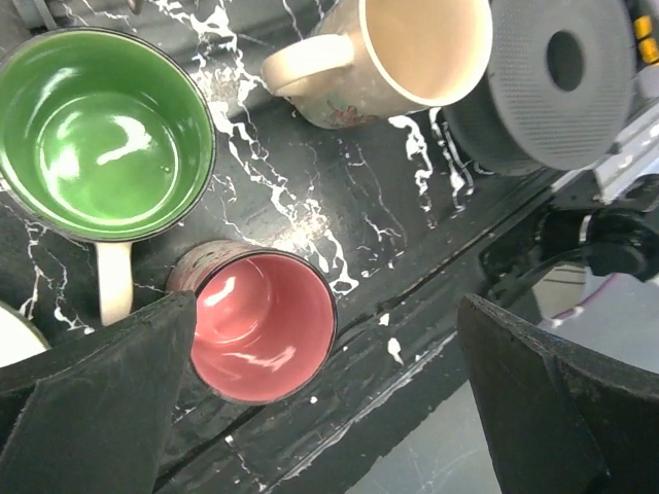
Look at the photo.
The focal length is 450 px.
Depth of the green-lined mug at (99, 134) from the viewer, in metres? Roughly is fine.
around 0.29 m
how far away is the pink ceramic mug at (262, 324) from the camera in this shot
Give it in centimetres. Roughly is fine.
around 34 cm
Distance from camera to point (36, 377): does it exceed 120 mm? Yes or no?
no
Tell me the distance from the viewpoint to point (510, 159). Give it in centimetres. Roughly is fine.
around 45 cm
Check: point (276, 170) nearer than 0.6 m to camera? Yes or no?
yes
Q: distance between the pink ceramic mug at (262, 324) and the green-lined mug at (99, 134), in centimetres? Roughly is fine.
around 17 cm
